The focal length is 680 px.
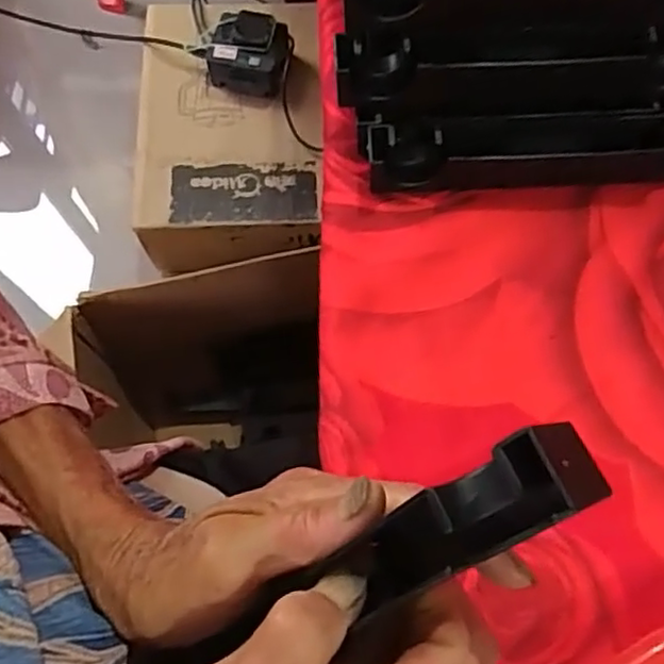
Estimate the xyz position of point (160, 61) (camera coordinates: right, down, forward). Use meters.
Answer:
(-0.206, -0.326, 0.824)

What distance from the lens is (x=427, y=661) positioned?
0.206 m

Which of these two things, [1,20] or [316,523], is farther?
[1,20]

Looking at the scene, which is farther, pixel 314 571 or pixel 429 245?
pixel 429 245

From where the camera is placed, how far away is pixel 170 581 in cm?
22.9

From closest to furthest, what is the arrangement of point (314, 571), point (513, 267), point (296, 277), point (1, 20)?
1. point (314, 571)
2. point (513, 267)
3. point (296, 277)
4. point (1, 20)

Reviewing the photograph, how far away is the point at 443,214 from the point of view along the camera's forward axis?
379 millimetres

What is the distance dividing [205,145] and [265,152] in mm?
68

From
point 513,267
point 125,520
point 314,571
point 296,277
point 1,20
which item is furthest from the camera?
point 1,20

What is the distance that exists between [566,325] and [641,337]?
38 millimetres

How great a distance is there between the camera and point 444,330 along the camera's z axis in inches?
13.85

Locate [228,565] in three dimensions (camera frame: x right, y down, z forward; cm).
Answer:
(-3.4, 7.6, 22.3)

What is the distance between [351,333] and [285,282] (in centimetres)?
38.6

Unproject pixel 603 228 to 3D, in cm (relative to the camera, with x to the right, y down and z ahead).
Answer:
(14.8, -5.7, 36.5)

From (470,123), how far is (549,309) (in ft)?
0.365

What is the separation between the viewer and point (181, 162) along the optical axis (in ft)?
2.540

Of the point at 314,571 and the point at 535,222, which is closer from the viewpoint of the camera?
the point at 314,571

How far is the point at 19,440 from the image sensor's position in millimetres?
297

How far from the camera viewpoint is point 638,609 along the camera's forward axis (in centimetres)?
28.8

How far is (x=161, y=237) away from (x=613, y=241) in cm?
51.7

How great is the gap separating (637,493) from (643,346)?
0.076 m

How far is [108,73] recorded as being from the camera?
1.028 metres

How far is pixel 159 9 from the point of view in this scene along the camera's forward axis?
0.907 metres
